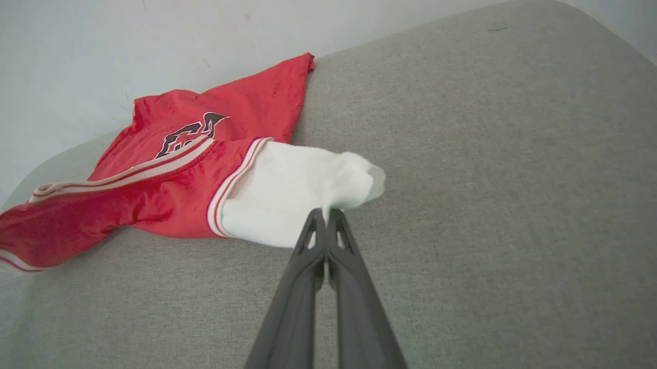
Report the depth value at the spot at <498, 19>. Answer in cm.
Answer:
About 30.1 centimetres
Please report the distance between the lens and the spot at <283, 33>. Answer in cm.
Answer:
About 46.3 centimetres
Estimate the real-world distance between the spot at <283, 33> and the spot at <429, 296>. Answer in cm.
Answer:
About 48.4 centimetres
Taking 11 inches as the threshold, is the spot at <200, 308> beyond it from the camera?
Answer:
No
